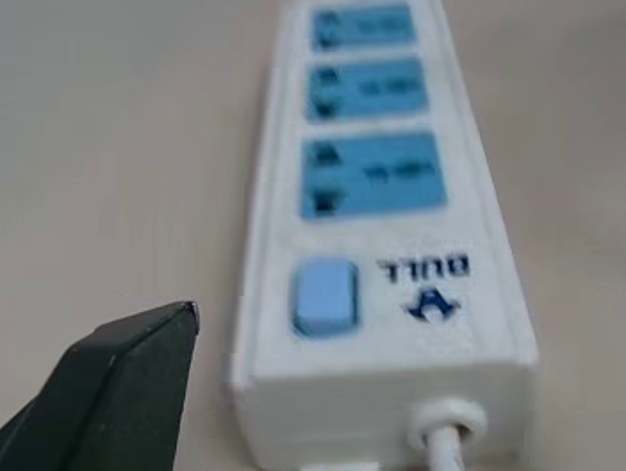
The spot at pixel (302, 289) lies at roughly 0.143 meters from the camera.
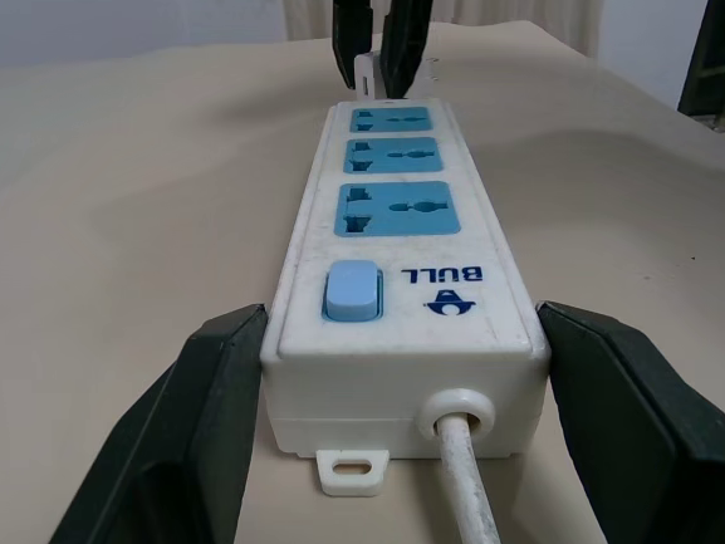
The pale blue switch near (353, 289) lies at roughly 0.101 meters from the camera.
